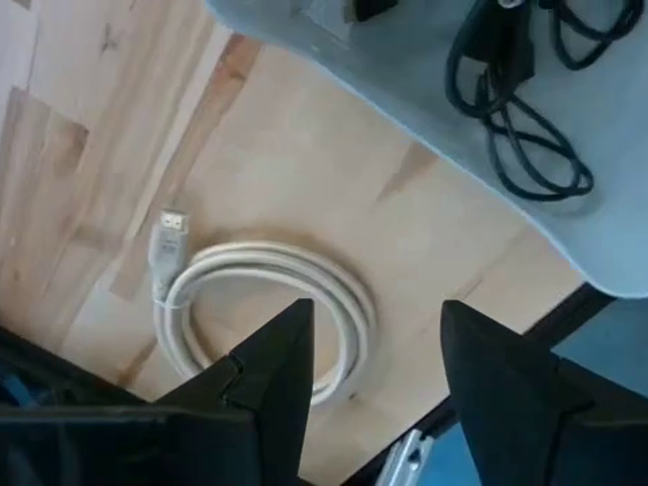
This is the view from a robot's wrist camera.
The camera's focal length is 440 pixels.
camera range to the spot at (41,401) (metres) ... 0.311
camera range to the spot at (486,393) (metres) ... 0.075
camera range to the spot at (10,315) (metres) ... 0.313
